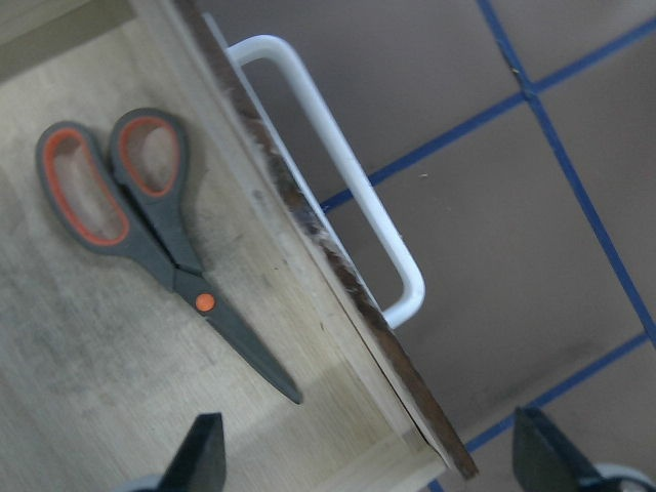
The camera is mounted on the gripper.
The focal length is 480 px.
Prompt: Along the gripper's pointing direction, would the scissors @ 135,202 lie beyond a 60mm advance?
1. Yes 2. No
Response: 1

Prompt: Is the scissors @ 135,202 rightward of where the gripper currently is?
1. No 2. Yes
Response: 1

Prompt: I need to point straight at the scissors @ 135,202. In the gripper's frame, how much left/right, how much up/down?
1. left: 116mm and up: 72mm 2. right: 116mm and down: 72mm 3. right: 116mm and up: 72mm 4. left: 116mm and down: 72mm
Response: 1

